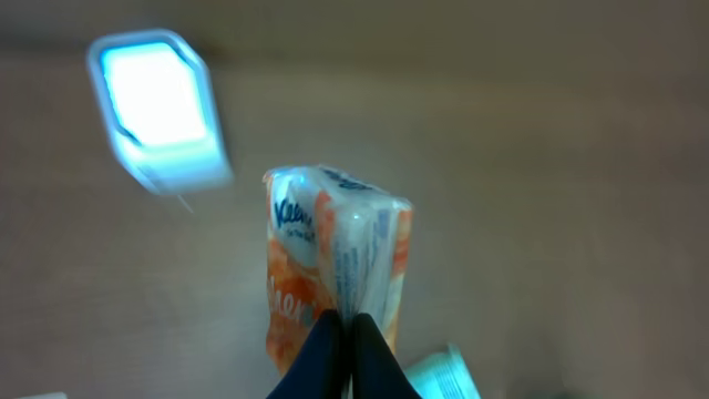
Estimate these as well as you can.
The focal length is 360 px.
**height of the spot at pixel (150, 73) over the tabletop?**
0.085 meters.

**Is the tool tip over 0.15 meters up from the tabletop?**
Yes.

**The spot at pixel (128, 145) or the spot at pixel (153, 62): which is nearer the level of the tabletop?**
The spot at pixel (128, 145).

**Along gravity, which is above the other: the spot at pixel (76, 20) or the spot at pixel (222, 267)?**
The spot at pixel (76, 20).

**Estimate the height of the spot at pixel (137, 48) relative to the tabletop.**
0.092 meters.

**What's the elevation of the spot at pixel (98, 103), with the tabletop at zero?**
0.000 meters.

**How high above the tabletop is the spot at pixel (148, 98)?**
0.078 meters.

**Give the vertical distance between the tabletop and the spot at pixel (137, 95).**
0.079 meters.

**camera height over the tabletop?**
0.390 meters.

